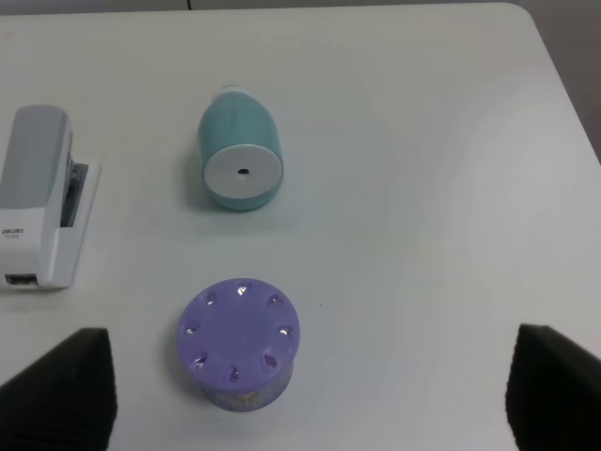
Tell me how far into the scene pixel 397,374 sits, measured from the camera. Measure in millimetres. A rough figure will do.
397
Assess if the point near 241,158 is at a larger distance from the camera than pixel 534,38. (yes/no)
No.
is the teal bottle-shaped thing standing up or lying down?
It's lying on its side.
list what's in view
A grey and white stapler, a teal rounded object with a hole in its end, a purple round object with small studs on top, and two dark gripper fingers.
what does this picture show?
A light tabletop with a stapler at the left edge, a teal rounded object and a purple round-topped object, with dark gripper tips at the lower corners.
